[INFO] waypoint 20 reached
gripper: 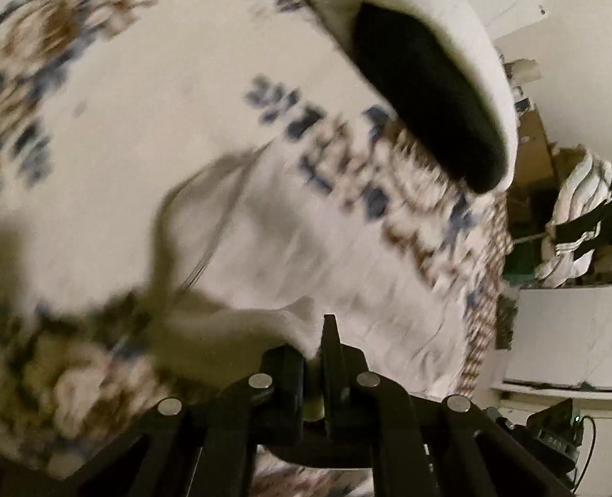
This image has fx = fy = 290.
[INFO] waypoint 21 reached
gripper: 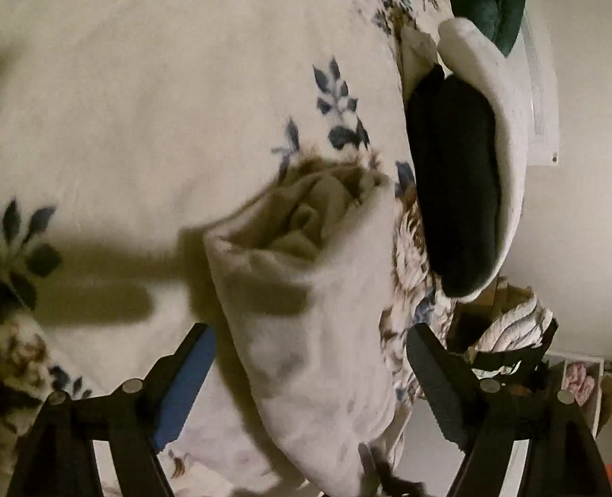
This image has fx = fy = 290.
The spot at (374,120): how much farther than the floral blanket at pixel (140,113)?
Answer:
About 15.2 cm
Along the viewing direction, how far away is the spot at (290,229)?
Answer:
About 17.6 cm
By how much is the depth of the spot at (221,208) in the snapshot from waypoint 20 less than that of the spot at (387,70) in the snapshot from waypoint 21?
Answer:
5.9 cm
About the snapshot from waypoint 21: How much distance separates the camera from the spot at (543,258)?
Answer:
About 158.3 cm
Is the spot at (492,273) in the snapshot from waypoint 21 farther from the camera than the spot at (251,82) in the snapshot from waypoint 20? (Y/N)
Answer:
Y
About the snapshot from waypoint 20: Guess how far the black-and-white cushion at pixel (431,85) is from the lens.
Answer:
About 30.1 cm
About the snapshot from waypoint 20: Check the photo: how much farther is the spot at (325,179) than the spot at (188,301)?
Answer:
About 9.5 cm
